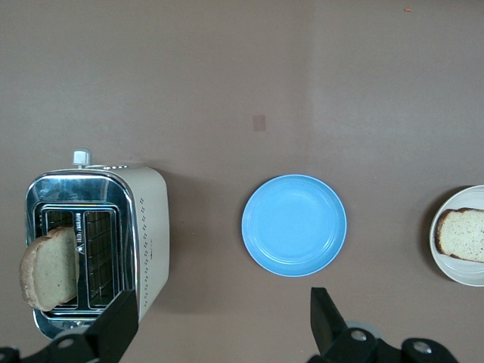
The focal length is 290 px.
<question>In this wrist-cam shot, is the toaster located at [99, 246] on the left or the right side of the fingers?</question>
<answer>left</answer>
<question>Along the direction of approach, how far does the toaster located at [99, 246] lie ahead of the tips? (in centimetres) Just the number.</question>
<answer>25</answer>
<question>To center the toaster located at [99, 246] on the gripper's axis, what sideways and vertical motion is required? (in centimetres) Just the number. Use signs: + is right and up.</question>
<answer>(-20, -5)</answer>
